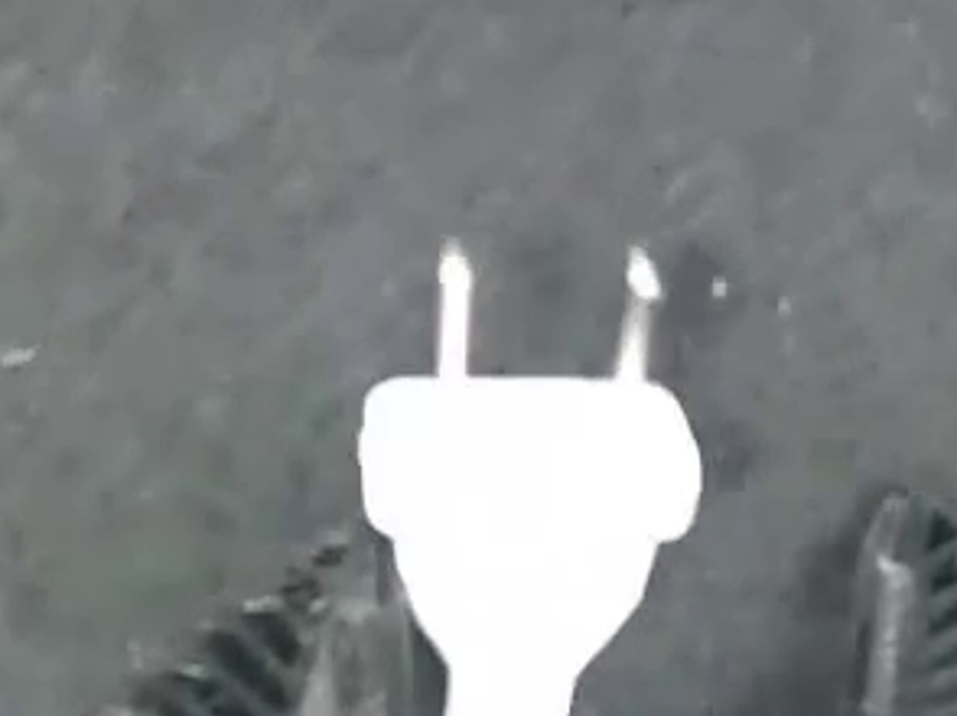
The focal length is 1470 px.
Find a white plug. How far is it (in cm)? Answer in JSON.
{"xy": [525, 499], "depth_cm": 11.1}
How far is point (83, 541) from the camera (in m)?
0.118
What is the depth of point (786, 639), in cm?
12.5
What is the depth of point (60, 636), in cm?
12.1
